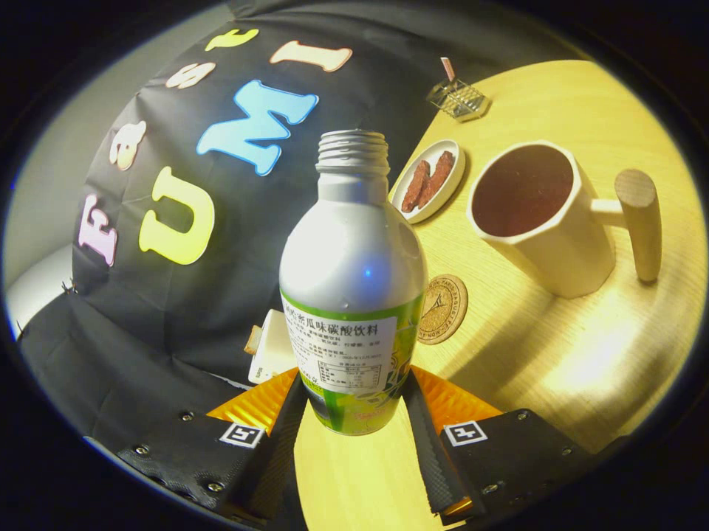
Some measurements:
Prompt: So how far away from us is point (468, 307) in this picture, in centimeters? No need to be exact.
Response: ~22 centimeters

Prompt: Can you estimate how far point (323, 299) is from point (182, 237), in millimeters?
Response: ~756 millimeters

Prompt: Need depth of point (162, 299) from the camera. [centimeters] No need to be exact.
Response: ~65 centimeters

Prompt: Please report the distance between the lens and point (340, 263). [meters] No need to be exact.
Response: ~0.08 meters

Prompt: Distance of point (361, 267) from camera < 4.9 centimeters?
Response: no

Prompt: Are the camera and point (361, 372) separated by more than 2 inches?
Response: yes

